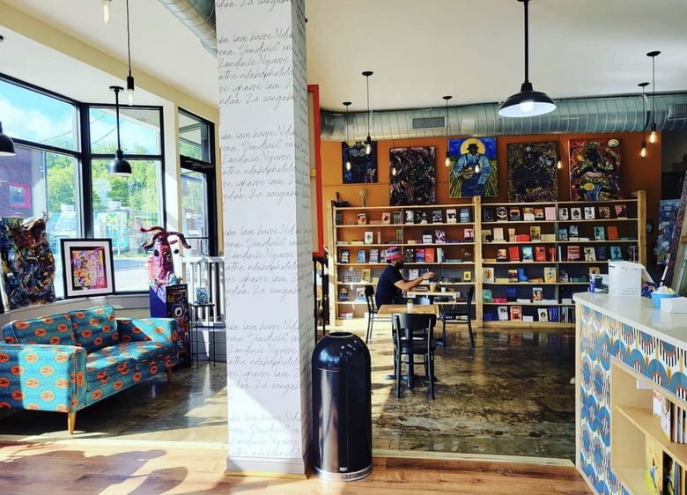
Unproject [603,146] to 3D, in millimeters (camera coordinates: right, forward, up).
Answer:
(4929, 8773, 1910)

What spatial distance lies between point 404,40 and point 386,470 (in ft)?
15.3

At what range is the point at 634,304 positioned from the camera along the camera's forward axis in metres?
2.86

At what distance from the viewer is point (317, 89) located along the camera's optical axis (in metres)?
4.17

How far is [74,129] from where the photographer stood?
665cm

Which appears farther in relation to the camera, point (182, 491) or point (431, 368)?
point (431, 368)

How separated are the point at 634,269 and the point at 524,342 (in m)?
4.90

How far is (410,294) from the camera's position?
8.26m

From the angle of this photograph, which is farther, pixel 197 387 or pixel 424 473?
pixel 197 387

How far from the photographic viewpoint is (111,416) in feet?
15.1

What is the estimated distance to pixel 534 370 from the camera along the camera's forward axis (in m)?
6.04

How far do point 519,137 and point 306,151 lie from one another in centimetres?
677

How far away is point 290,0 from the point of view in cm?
316

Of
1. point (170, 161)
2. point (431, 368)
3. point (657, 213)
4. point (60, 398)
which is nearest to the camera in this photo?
point (60, 398)

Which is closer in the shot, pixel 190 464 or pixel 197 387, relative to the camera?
pixel 190 464

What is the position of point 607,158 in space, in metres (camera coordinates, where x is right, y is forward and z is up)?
(4.99, 8.77, 1.67)

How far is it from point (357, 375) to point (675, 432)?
1770mm

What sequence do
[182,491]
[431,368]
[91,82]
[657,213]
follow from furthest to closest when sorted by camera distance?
1. [657,213]
2. [91,82]
3. [431,368]
4. [182,491]

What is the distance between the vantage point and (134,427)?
4285 mm

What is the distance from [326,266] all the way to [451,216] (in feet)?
9.14

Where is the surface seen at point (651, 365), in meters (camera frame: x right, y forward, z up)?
(1.48, 2.23, -0.57)

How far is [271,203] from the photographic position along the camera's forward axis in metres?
3.25

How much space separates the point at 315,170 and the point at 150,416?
2.92 m
